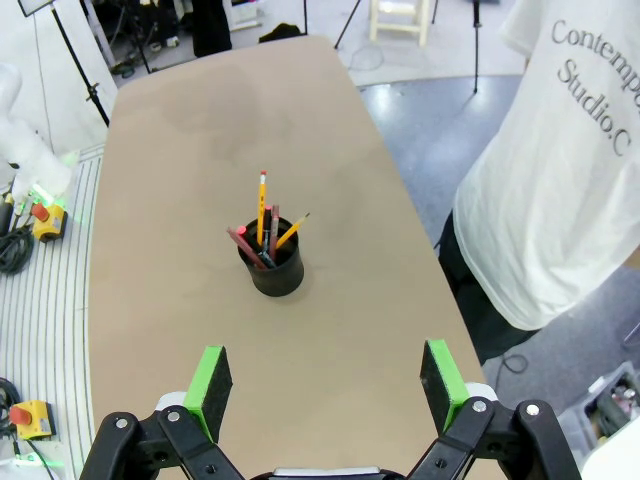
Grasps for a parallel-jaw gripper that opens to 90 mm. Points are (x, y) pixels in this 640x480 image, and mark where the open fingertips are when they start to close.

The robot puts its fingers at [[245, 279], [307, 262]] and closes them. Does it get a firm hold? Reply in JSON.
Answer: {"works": true}

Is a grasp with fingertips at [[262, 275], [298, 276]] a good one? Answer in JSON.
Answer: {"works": false, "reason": "finger_hits_object"}

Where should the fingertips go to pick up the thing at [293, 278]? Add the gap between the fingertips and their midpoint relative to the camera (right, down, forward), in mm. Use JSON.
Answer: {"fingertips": [[246, 282], [308, 262]], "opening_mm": 89, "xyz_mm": [-59, 31, 497]}

